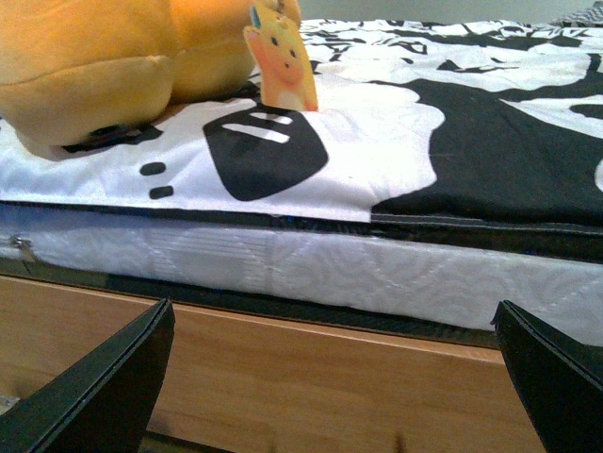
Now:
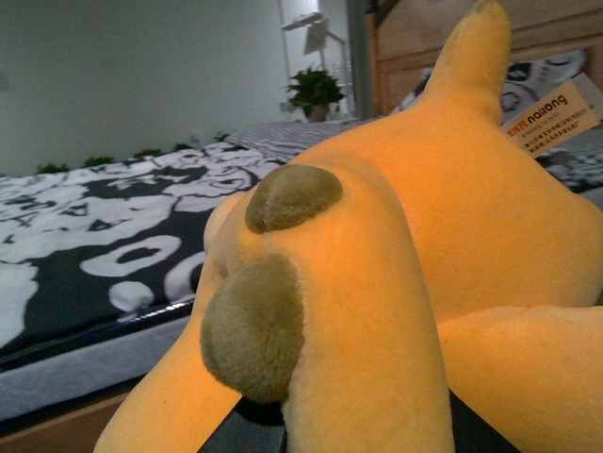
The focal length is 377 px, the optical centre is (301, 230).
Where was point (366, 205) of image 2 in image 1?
moved
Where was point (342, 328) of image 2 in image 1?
moved
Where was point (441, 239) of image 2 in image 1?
out of view
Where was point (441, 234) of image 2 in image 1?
out of view
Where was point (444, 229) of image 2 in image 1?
out of view
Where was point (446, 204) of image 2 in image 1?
out of view
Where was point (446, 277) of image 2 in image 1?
out of view
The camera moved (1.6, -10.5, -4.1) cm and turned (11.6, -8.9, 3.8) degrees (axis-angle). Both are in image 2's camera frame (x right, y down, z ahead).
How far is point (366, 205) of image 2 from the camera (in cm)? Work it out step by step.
Same point in image 1: it moved, so can't triangulate
Depth: about 7.5 cm
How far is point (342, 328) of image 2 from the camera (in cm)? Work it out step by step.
Same point in image 1: it moved, so can't triangulate
Depth: about 6.1 cm
